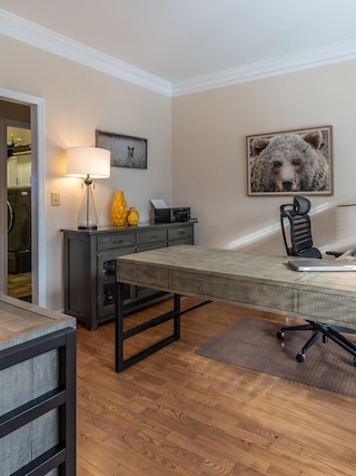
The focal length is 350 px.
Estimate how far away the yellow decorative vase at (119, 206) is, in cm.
358.8
